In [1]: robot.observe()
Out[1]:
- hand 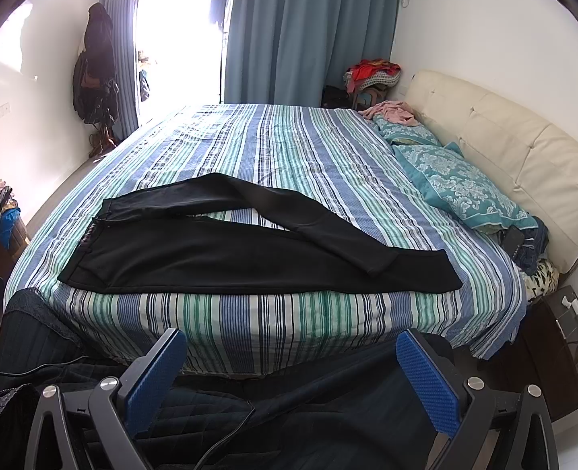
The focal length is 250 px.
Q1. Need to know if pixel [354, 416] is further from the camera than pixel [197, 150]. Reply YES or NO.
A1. NO

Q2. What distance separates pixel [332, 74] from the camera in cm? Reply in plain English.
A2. The camera is separated from pixel [332, 74] by 223.0 cm.

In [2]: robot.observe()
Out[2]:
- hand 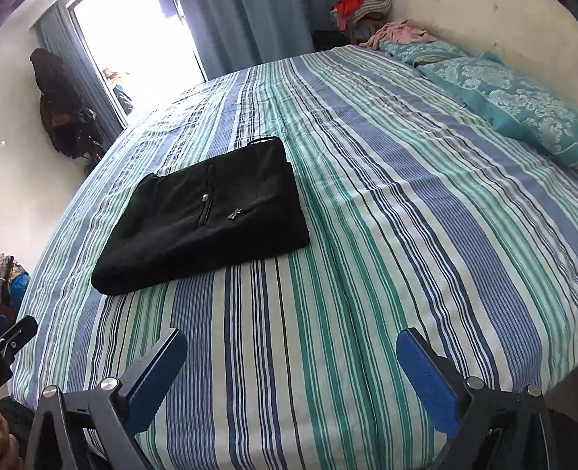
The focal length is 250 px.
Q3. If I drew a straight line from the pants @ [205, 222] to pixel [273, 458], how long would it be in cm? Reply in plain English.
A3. Measured in 3D, the distance from the pants @ [205, 222] to pixel [273, 458] is 24.7 cm.

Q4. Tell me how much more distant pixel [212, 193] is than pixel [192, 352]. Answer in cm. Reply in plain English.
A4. Compared with pixel [192, 352], pixel [212, 193] is farther from the lens by 10.5 cm.

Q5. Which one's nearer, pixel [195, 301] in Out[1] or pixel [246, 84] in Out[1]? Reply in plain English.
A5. Of pixel [195, 301] in Out[1] and pixel [246, 84] in Out[1], the shallower in depth is pixel [195, 301] in Out[1].

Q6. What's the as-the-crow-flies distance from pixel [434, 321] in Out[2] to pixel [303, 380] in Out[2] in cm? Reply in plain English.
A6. A string stretched from pixel [434, 321] in Out[2] to pixel [303, 380] in Out[2] would measure 12.5 cm.

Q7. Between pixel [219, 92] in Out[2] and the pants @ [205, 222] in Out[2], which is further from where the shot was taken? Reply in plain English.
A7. Between the pants @ [205, 222] in Out[2] and pixel [219, 92] in Out[2], the more distant from the lens is pixel [219, 92] in Out[2].

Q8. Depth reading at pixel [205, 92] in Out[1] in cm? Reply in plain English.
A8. The depth of pixel [205, 92] in Out[1] is 270.6 cm.

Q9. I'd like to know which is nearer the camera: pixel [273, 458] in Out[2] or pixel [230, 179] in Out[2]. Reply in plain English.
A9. In the depth comparison of pixel [273, 458] in Out[2] and pixel [230, 179] in Out[2], the closer one is pixel [273, 458] in Out[2].

